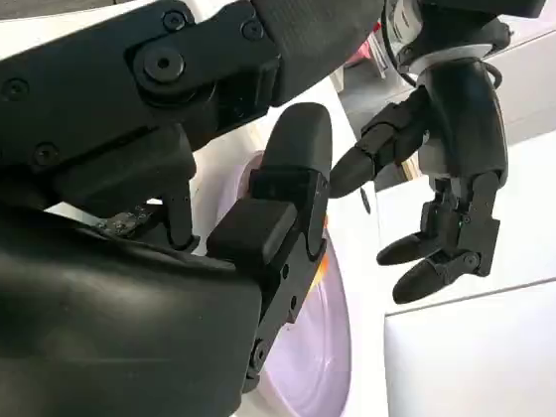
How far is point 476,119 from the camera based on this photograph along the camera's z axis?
0.223 meters

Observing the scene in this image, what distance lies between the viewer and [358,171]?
256mm

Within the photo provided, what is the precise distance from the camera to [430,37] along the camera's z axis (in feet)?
0.733

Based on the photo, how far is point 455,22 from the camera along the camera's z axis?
0.708ft

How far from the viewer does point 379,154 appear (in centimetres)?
25.6

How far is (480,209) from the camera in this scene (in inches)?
9.29

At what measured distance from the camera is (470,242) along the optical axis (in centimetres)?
24.2

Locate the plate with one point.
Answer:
(318,356)
